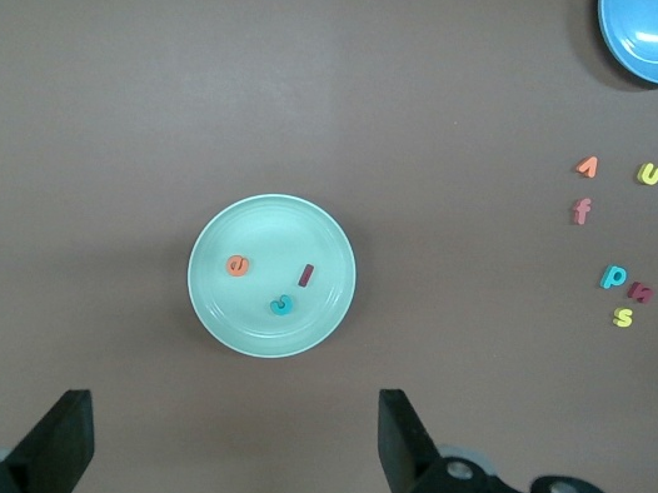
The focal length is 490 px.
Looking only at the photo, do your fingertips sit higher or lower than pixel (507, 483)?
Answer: higher
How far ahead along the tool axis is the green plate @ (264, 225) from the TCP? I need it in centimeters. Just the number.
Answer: 42
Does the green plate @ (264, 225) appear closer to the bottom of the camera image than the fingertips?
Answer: no
